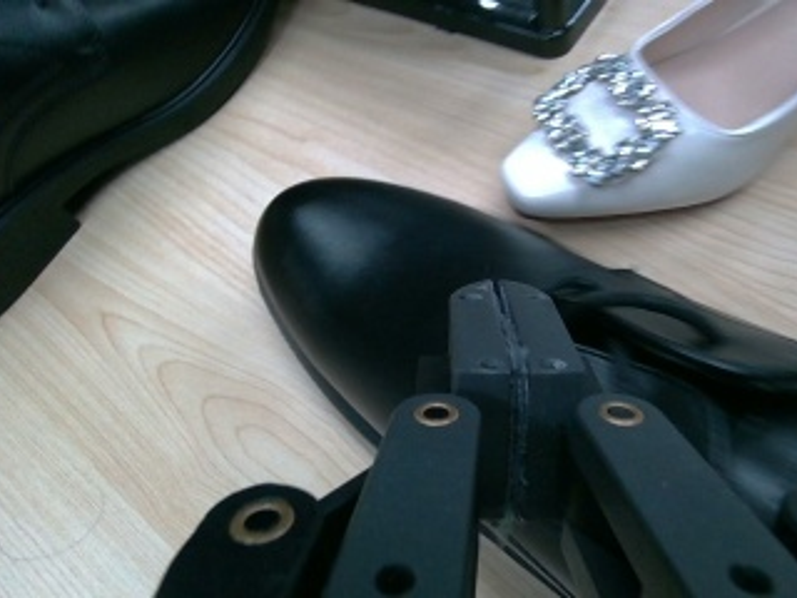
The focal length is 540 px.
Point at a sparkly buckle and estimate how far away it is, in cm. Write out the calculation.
Position in the image: (598, 165)
Edges: (561, 156), (653, 84)
Size in the image = √((653 − 561)² + (156 − 84)²) = 117 px
True size ≈ 4.1 cm
Distance = focal length × true size / size in the image = 540 × 4.1 / 117 = 18.9 cm
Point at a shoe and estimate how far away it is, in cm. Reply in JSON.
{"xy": [73, 80], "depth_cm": 24.5}
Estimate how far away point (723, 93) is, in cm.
22.0
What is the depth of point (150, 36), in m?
0.26
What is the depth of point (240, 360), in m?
0.23
